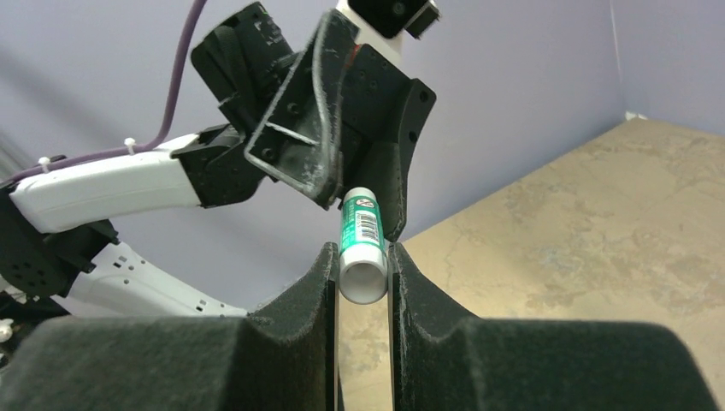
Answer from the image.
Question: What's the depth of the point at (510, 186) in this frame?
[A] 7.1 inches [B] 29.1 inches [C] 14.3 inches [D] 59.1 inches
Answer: B

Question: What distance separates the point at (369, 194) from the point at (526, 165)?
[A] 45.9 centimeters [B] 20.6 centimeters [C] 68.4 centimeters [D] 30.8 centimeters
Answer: C

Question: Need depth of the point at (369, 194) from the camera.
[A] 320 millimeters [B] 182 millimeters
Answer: B

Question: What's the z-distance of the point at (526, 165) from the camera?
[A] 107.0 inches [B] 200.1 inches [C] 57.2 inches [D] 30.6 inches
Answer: D

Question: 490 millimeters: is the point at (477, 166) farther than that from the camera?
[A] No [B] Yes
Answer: B

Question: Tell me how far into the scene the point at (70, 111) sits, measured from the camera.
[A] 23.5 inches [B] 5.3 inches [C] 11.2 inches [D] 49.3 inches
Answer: A

